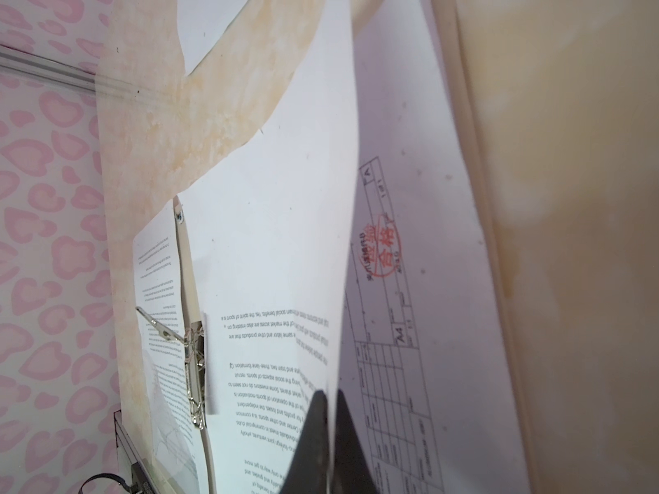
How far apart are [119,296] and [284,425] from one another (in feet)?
1.713

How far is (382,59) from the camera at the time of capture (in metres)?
0.107

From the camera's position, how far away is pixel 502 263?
0.086 metres

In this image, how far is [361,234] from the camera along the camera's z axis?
0.394ft

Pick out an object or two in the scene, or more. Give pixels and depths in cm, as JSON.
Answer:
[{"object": "top sheet", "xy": [288, 257], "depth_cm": 15.2}, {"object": "drawing sheet", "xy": [412, 308], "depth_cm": 10.6}]

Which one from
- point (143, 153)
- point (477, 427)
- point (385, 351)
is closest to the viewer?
point (477, 427)

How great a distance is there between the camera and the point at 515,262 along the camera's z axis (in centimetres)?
8.3

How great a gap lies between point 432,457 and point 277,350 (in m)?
0.094

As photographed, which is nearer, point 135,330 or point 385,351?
point 385,351

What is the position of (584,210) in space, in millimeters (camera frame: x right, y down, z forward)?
(66, -9, 73)

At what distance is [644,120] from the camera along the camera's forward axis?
2.56 inches

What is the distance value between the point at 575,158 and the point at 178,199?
0.296 metres

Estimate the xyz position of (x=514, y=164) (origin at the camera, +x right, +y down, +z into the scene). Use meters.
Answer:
(0.054, -0.023, 0.082)

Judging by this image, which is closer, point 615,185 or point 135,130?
point 615,185

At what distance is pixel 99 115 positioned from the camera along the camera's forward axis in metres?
0.569

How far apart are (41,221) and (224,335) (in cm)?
66.3

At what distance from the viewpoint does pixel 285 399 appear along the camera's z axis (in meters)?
0.162

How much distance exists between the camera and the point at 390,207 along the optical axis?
110mm
